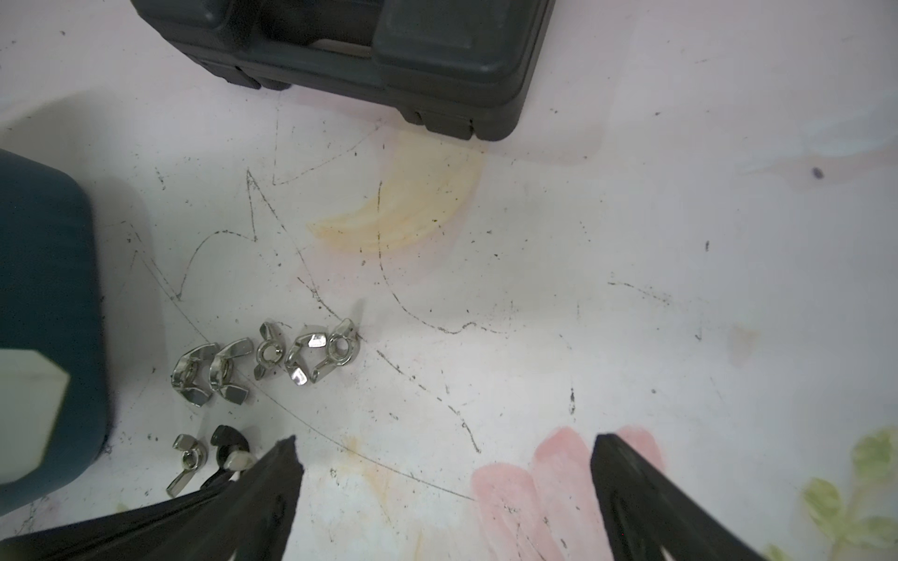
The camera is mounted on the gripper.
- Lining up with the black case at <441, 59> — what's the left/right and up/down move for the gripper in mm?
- 3 mm left / 105 mm up
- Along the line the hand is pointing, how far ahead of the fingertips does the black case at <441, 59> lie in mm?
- 100 mm
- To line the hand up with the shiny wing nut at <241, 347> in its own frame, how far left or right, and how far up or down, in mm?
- 135 mm left / 45 mm down
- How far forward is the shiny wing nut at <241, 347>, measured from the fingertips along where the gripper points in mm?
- 101 mm
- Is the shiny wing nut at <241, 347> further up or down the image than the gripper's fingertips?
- up
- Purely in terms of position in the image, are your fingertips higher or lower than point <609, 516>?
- higher
